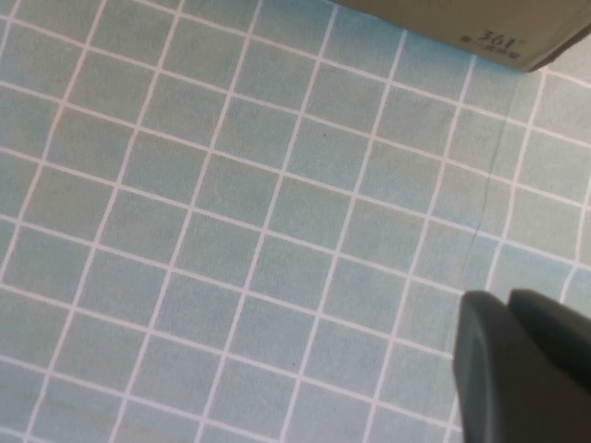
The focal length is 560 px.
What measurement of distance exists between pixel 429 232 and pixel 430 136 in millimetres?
64

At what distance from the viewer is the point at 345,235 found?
0.36 meters

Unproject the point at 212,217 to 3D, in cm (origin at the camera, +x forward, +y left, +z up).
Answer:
(35.5, 5.1, 1.0)

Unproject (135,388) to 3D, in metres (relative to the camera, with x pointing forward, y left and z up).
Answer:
(0.341, 0.095, -0.094)

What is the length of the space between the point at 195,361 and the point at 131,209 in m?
0.10

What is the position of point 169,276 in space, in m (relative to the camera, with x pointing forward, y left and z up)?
(0.350, 0.077, -0.027)

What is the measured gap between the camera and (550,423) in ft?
0.23

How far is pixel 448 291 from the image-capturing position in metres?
0.36

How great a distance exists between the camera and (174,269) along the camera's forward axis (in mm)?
350

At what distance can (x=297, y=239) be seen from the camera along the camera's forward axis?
35.6cm

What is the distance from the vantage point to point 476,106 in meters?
0.37

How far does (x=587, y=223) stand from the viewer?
365 millimetres

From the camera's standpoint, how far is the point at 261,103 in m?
0.36

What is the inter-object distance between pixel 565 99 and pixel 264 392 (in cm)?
27.4

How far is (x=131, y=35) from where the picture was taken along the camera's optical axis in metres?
0.37

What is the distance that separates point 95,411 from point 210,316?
87 mm

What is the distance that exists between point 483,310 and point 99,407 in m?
0.29

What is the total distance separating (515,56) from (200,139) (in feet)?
0.68
